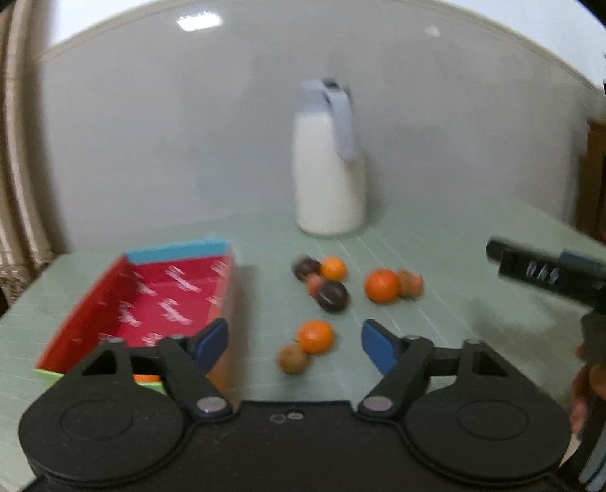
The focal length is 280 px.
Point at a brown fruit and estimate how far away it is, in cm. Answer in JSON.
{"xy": [292, 358], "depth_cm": 21.7}
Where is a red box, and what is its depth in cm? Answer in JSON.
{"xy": [167, 299], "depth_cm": 33.6}
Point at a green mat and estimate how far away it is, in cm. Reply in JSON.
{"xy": [455, 265], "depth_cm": 36.0}
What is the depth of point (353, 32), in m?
0.454
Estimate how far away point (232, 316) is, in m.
0.298
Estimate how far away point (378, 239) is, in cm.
46.0
